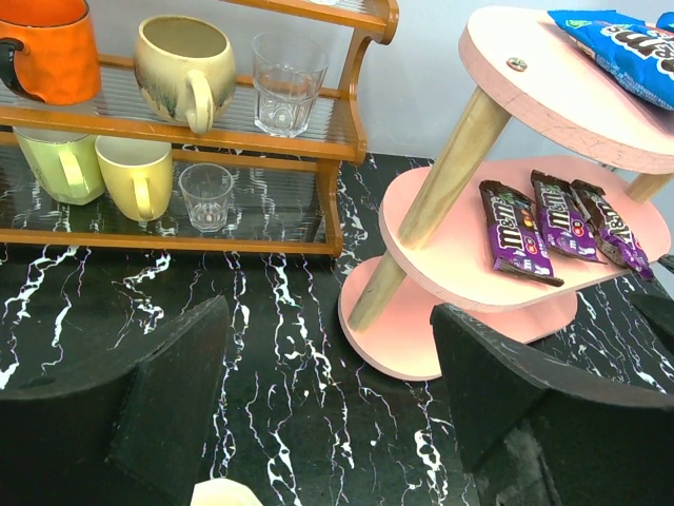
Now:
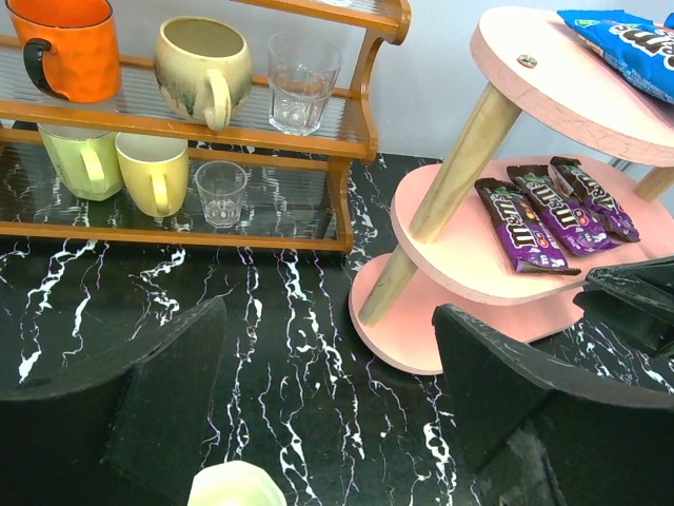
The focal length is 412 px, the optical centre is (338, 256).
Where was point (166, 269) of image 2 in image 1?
[151, 275]
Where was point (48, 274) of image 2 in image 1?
[27, 282]
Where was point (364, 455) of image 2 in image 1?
[354, 465]
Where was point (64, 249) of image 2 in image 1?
[44, 255]
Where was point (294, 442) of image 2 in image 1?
[282, 452]
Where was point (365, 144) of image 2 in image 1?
[354, 146]
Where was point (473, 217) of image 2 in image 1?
[463, 222]
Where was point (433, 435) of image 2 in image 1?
[424, 443]
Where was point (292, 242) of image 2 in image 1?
[280, 246]
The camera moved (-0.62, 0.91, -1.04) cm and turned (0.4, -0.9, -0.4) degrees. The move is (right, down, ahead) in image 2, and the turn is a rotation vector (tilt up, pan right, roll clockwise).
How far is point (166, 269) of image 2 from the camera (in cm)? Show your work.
Same point in image 1: (151, 275)
Lens distortion: small
Corrected for the turn = (151, 275) rotated by (-0.4, 0.9, 0.4) degrees = (159, 276)
Shift in x = 159 - 166 = -7 px, too small to triangulate
Estimated depth: about 51.5 cm
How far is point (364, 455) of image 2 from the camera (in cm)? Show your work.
Same point in image 1: (354, 465)
Lens distortion: small
Corrected for the turn = (354, 465) rotated by (-0.4, 0.9, 0.4) degrees = (359, 469)
Shift in y = 469 - 455 = 14 px
Pixels from centre = 469 - 256 = 213 px
Depth = (focal length * move down - pixels from centre * move ahead) / shift = (412 * 0.91 - 213 * (-1.04)) / 14 = (374.92 - (-221.52)) / 14 = 596.44 / 14 = 42.6 cm
